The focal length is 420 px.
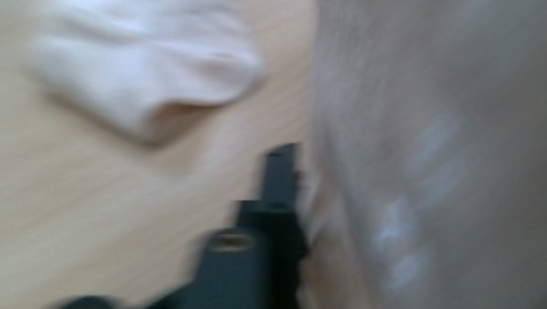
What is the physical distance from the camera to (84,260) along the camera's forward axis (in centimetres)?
14.4

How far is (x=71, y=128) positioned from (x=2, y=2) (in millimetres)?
135

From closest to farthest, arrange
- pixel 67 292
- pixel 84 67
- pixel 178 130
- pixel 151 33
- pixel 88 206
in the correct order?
pixel 67 292 < pixel 88 206 < pixel 178 130 < pixel 84 67 < pixel 151 33

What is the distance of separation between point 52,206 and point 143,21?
0.120m

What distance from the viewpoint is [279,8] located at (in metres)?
0.248

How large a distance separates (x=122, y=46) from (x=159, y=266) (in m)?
0.126

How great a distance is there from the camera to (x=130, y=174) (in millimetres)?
169

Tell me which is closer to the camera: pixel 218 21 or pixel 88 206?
pixel 88 206

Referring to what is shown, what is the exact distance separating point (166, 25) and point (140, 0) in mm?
34

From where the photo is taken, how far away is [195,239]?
0.147 meters

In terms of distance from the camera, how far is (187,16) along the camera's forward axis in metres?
0.241

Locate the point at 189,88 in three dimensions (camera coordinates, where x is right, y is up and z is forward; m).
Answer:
(-0.040, 0.031, 0.201)

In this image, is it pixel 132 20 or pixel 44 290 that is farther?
pixel 132 20

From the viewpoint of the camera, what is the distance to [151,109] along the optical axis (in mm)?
192

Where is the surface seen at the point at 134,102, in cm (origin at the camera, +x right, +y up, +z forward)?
(-6.3, 2.4, 19.2)

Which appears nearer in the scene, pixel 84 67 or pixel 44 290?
pixel 44 290

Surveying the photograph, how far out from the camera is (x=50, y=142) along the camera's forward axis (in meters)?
0.184

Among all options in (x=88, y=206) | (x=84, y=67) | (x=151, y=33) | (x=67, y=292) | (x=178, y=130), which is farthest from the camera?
(x=151, y=33)

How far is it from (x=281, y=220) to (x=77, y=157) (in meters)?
0.128

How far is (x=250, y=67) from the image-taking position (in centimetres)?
21.1

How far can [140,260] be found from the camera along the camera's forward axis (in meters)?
0.143

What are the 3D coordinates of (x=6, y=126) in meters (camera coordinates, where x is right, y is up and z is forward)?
(-0.119, 0.012, 0.191)
